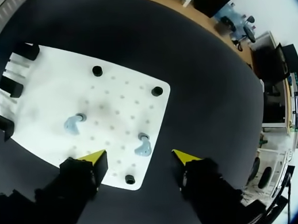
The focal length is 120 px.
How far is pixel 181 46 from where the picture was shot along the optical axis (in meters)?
0.187

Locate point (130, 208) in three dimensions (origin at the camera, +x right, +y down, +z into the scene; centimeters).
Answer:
(-2.7, 15.5, 14.9)

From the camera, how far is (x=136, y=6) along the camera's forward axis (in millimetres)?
169

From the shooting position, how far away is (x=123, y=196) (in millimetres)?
147

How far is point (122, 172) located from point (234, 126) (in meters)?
0.237

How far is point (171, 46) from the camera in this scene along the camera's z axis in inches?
7.11

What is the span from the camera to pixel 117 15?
6.21 inches

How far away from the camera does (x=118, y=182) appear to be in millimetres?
143

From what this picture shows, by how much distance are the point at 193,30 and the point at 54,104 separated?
11.18 inches

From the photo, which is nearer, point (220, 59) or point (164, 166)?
point (164, 166)

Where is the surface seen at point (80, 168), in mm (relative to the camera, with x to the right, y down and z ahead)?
(-48, 40, 69)

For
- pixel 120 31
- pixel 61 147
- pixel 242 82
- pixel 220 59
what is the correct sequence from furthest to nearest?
pixel 242 82 > pixel 220 59 > pixel 120 31 > pixel 61 147

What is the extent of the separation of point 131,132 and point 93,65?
0.100 meters

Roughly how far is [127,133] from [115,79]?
2.76 inches

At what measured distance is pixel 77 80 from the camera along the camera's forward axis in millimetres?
134

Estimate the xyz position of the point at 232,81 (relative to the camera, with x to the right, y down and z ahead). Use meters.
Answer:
(0.189, -0.069, 0.223)

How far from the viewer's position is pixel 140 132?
0.154 meters

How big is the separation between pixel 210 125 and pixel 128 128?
14.1 cm

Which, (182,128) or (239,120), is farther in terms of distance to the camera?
(239,120)

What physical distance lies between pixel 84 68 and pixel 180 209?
0.290 m

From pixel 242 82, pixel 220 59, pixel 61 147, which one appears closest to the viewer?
pixel 61 147

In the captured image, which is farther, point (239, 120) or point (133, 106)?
point (239, 120)

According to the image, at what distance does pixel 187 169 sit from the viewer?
0.071m
